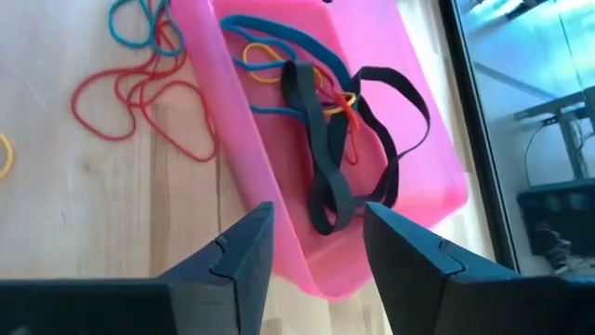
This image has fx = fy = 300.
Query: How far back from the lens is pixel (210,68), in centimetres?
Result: I'd say 20 centimetres.
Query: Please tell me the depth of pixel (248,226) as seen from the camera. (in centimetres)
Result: It's roughly 8 centimetres from the lens.
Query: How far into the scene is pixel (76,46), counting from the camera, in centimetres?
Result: It's 19 centimetres away.
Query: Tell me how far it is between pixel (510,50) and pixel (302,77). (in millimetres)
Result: They're about 3164 millimetres apart.
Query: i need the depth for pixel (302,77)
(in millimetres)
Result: Close to 242 millimetres.
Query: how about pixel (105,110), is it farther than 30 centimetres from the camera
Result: No
